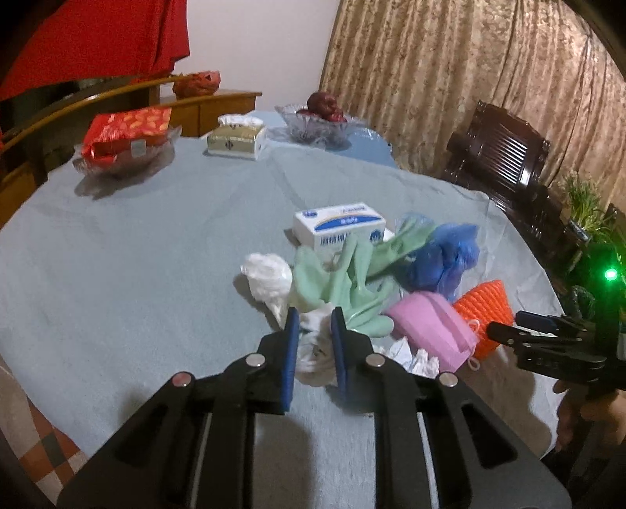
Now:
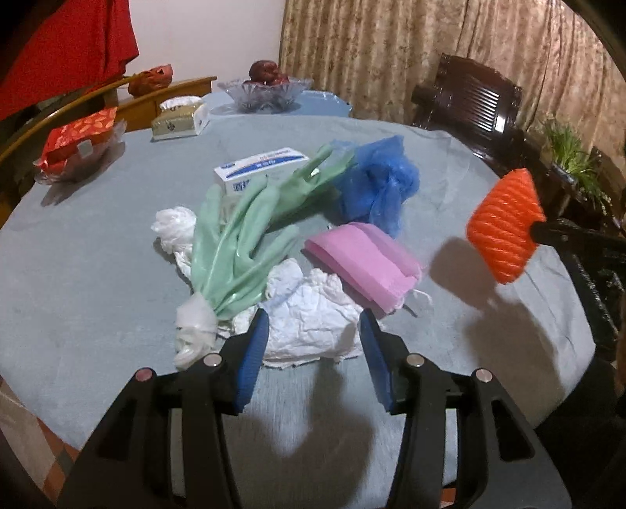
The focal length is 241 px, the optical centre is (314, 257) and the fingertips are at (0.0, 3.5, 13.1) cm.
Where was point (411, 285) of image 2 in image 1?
[467, 357]
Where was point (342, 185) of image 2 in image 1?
[418, 256]
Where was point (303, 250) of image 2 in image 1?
[384, 314]
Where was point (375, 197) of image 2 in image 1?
[444, 271]
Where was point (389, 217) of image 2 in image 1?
[451, 289]
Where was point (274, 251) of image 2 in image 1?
[368, 316]
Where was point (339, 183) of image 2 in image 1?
[416, 254]
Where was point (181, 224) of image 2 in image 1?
[287, 280]
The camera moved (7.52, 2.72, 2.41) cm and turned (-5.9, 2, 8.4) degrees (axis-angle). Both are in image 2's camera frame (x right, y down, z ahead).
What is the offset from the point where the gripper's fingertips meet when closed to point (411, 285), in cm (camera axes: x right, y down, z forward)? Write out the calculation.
Match in image 1: (467, 357)
Lens distortion: too large to triangulate
Estimated depth ≈ 15.9 cm
Right of the camera ≈ 6.8 cm
Down from the camera ≈ 2.0 cm
Offset = (right, down, depth) - fingertips = (6.8, 2.0, 15.9) - (0.0, 3.5, 13.1) = (6.8, -1.5, 2.8) cm
Between the fingers? no
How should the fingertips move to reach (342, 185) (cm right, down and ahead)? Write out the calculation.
Match in image 1: (418, 256)
Lens distortion: too large to triangulate
Estimated depth ≈ 22.1 cm
Right of the camera ≈ 2.6 cm
Down from the camera ≈ -6.9 cm
Offset = (right, down, depth) - fingertips = (2.6, -6.9, 22.1) - (0.0, 3.5, 13.1) = (2.6, -10.4, 9.0) cm
Between the fingers? no
